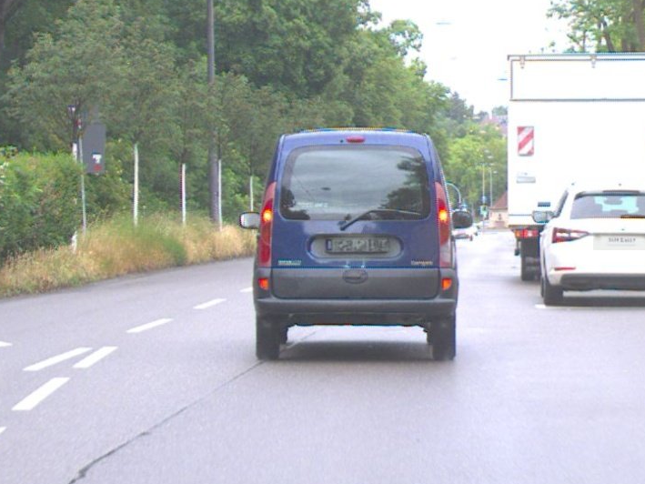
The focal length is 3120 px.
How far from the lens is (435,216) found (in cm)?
2375

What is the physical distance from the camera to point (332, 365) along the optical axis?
2424cm

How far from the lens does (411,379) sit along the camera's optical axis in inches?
929

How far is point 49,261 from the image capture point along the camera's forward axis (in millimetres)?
46550

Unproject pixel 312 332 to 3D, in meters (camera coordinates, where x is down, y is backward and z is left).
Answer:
(0.70, -24.39, 0.08)

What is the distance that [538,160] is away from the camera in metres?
45.8

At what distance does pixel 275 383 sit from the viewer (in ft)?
71.6

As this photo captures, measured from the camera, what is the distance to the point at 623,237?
119 ft

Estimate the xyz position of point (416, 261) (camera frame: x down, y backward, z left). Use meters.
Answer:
(0.15, -23.77, -0.71)

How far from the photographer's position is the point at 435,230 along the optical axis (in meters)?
23.8

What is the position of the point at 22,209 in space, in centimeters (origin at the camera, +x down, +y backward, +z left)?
(-46, -4415, 424)

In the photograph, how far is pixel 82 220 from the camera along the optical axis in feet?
161
